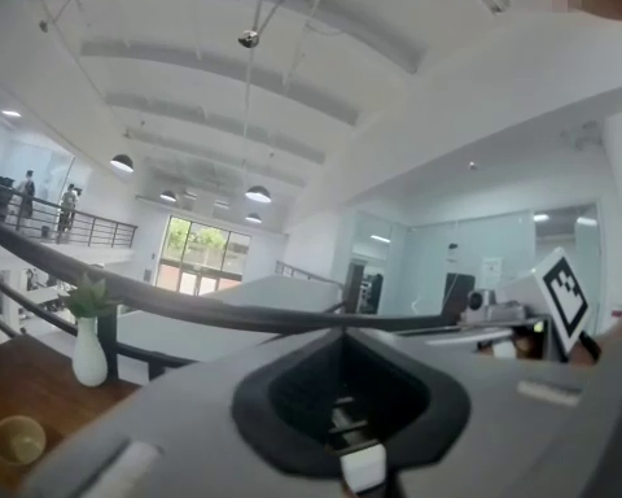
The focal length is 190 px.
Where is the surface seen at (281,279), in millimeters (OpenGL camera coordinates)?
(-331, -346, -2225)

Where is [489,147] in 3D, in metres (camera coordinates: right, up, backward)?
(1.219, 0.698, -0.918)

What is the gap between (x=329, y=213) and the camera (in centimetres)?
393.1

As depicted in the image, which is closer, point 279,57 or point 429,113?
point 429,113

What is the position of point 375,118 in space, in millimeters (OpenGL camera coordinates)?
(900, 1911, -2405)

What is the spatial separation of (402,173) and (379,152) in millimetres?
668

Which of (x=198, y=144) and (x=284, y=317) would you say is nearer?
(x=284, y=317)

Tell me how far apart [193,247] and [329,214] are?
5445mm

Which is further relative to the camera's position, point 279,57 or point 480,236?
point 480,236

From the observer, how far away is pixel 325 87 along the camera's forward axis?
2.486 m

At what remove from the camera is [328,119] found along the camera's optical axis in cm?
313.9

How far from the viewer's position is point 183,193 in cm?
622.2

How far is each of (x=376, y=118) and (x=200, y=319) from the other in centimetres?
301.9

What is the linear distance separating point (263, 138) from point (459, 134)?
157.06 inches

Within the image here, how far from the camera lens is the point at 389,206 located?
3828 millimetres

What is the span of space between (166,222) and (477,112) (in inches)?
331.45

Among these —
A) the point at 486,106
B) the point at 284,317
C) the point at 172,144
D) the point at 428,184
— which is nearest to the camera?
the point at 284,317

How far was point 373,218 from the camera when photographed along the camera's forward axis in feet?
12.616

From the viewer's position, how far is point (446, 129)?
1167 mm

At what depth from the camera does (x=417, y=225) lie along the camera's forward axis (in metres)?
3.688

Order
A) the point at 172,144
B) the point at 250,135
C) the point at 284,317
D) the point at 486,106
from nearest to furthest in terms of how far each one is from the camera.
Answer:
the point at 284,317, the point at 486,106, the point at 250,135, the point at 172,144

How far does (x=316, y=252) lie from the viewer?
418.4 centimetres

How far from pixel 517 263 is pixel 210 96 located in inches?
231.05
